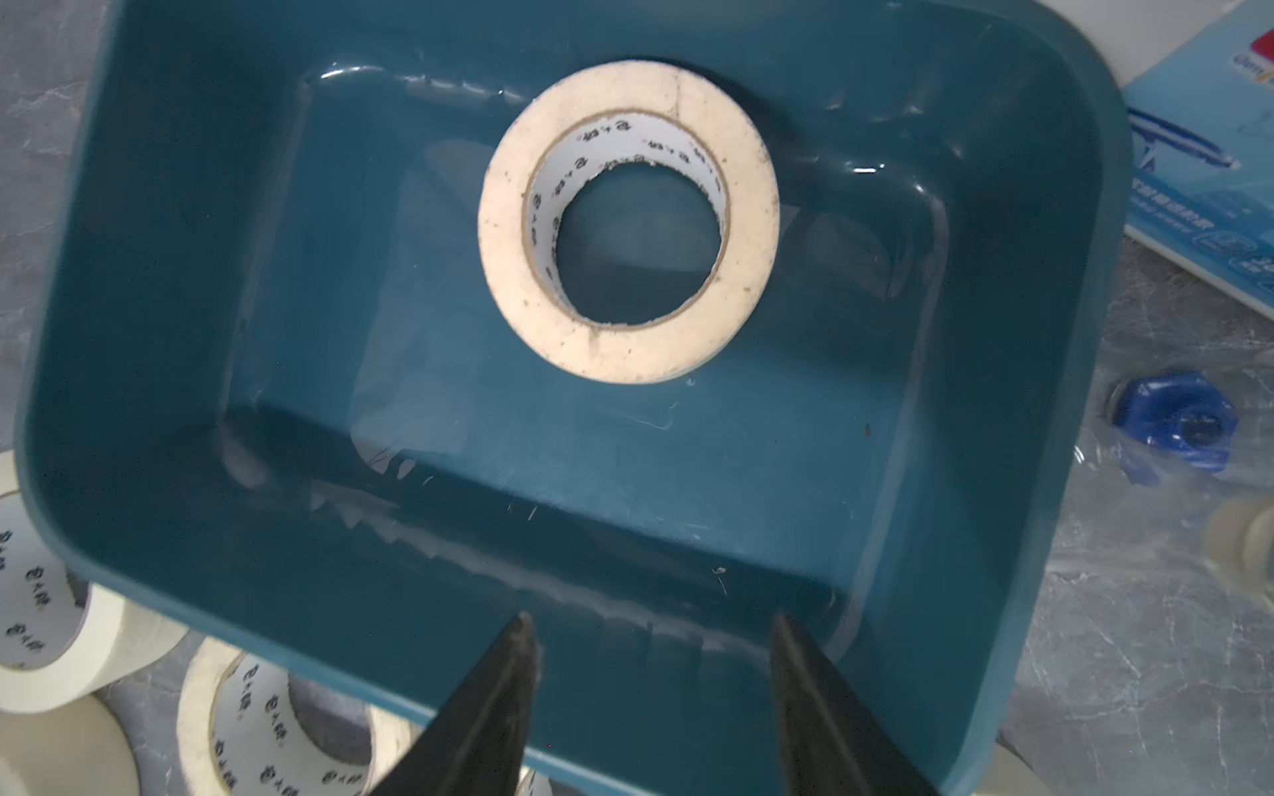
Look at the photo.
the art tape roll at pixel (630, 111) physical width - 11.4 cm
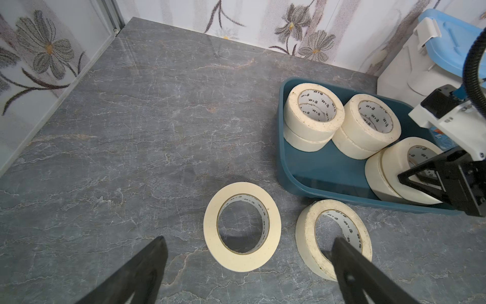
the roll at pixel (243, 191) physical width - 11.4 cm
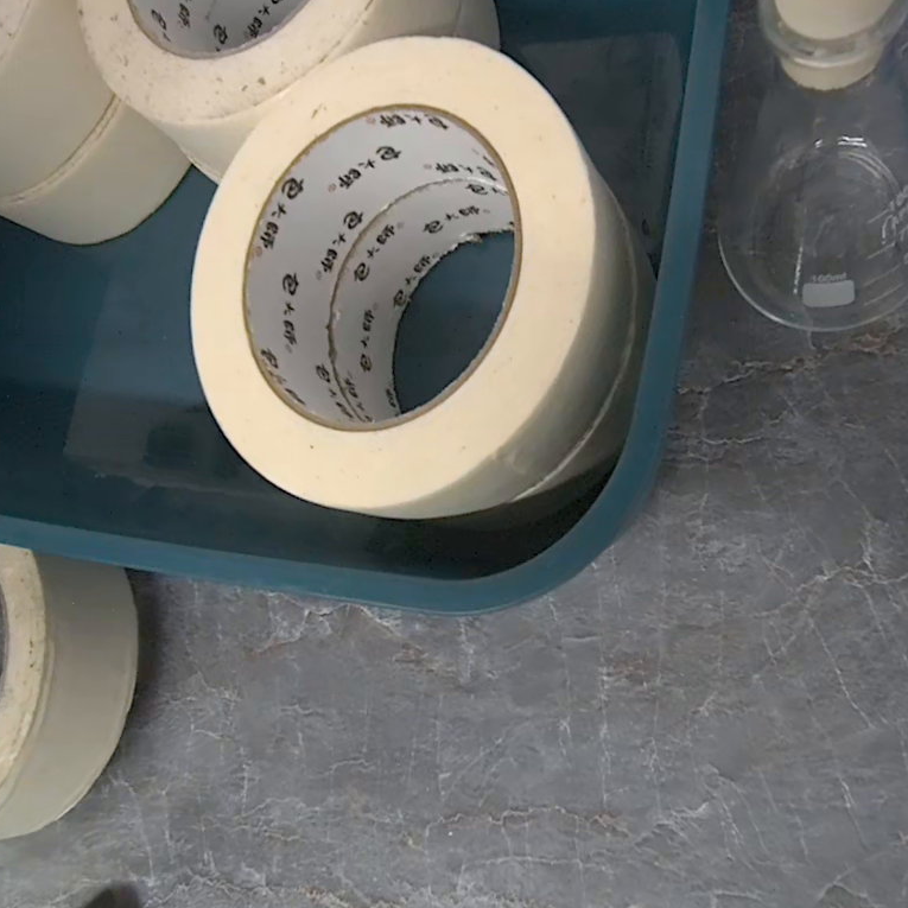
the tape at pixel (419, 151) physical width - 11.8 cm
